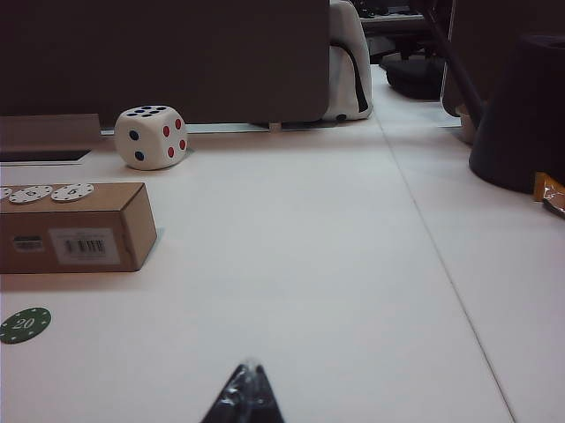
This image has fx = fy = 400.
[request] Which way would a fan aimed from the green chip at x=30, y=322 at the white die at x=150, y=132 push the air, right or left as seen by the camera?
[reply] right
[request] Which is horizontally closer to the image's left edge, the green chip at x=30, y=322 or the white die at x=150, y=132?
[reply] the green chip
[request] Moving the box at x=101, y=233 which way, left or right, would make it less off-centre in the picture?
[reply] right
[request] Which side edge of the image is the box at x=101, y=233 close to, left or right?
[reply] left
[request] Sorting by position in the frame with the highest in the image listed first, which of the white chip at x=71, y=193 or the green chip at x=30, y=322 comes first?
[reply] the white chip
